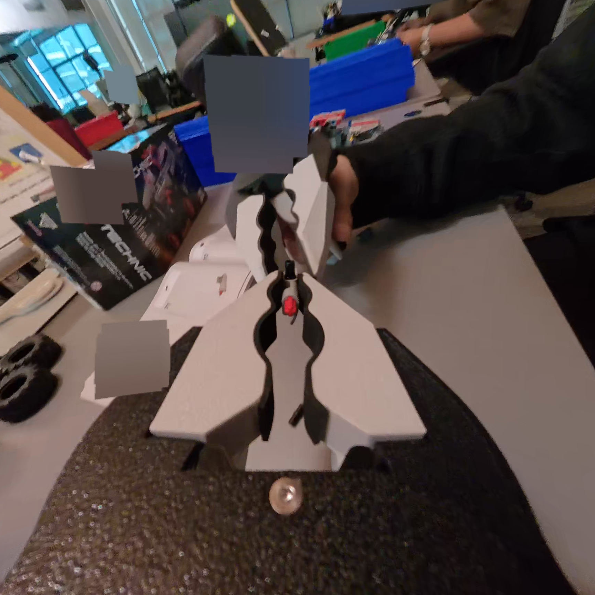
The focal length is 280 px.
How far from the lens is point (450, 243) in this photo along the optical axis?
0.932 feet

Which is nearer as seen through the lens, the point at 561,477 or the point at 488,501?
the point at 488,501

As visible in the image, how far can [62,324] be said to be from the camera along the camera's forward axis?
0.37 metres

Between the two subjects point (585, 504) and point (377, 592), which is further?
point (585, 504)

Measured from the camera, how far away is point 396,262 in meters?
0.28

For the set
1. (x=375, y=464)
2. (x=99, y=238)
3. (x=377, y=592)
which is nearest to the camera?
(x=377, y=592)

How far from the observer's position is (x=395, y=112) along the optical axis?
0.64 m

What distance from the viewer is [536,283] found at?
225 mm

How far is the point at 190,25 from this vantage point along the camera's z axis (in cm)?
417.8

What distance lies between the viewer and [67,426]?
9.45 inches

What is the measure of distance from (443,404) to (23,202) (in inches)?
20.27

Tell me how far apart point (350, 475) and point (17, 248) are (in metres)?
0.45

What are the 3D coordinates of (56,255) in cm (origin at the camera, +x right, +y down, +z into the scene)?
(-27.8, -4.8, 31.1)

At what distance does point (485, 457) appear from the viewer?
0.197 ft

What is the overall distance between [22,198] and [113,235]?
0.15m

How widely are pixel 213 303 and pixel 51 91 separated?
737.1cm

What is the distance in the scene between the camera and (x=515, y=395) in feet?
0.56

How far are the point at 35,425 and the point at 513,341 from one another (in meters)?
0.41

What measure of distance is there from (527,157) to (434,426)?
337mm

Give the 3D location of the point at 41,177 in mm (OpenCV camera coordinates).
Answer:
(-364, -168, 387)

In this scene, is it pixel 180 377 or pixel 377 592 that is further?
pixel 180 377

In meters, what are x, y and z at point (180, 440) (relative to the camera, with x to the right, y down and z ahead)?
(-0.027, 0.033, 0.061)

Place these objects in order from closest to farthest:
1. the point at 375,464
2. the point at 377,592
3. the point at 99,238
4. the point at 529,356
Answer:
the point at 377,592 < the point at 375,464 < the point at 529,356 < the point at 99,238
